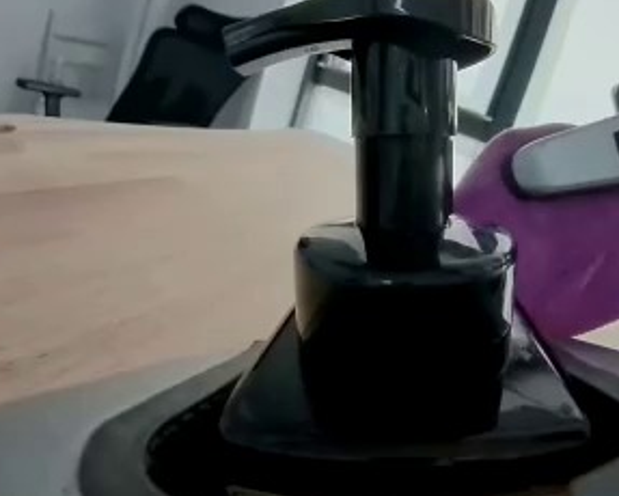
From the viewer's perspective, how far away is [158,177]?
30.1 cm

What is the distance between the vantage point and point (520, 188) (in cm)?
11.9

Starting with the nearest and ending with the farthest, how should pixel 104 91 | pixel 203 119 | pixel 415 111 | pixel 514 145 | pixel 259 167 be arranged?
pixel 415 111 → pixel 514 145 → pixel 259 167 → pixel 203 119 → pixel 104 91

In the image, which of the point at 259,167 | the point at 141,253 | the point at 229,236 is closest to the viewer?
the point at 141,253

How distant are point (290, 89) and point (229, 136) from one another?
3.327 ft

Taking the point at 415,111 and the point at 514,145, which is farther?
the point at 514,145

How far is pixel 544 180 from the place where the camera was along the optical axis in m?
0.113

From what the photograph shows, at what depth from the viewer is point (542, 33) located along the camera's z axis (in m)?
0.792

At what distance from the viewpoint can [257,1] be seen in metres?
1.162

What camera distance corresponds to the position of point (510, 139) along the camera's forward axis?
12.8 centimetres

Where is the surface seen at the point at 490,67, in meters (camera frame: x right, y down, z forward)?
(0.669, -0.678, 0.983)

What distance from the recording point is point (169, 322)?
0.161 meters

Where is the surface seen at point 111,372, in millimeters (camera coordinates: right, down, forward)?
(-87, 55, 139)

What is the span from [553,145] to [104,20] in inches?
83.83

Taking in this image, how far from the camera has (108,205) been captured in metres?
0.235

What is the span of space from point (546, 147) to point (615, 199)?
4.7 centimetres

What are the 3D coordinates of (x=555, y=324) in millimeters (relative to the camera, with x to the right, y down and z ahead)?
(108, 40, 123)

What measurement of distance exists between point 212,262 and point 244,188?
0.447ft

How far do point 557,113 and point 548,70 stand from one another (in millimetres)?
174

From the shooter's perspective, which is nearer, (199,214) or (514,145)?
(514,145)

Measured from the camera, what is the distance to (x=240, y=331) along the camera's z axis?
0.168 m

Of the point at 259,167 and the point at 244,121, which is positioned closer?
the point at 259,167

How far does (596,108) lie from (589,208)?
49.28 inches
